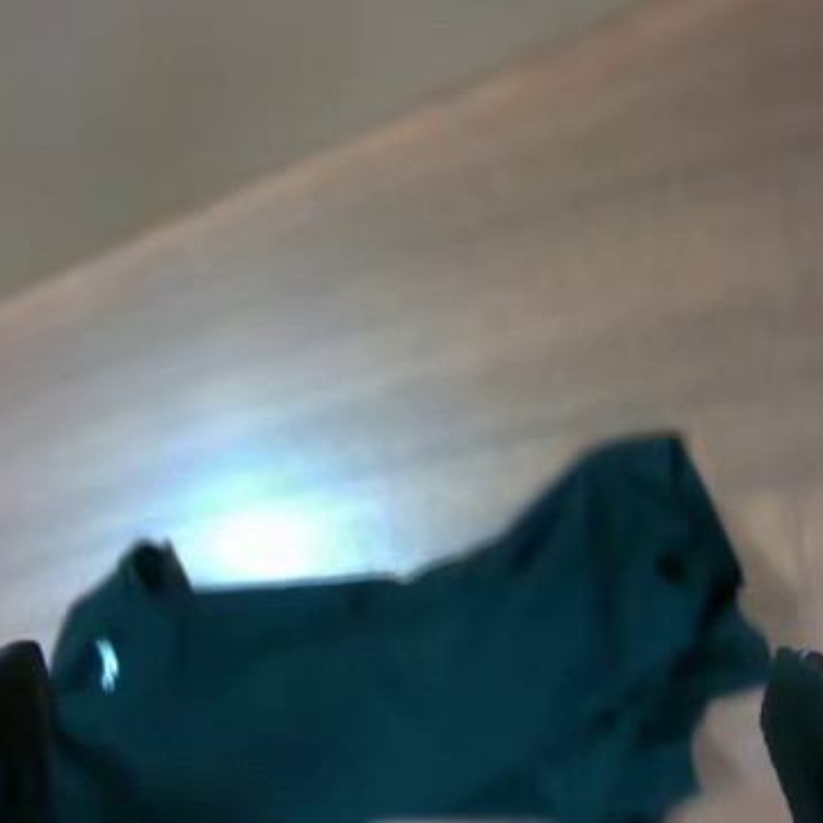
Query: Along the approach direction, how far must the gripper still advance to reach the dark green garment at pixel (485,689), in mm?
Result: The forward distance from the fingertips along the gripper's axis to the dark green garment at pixel (485,689) is 217 millimeters.
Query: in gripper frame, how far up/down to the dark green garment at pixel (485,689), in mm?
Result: The TCP, moving up or down in the tool frame to center on the dark green garment at pixel (485,689), needs to go 219 millimeters down.
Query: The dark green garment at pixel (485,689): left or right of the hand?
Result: In this image, the dark green garment at pixel (485,689) sits on the gripper's right.
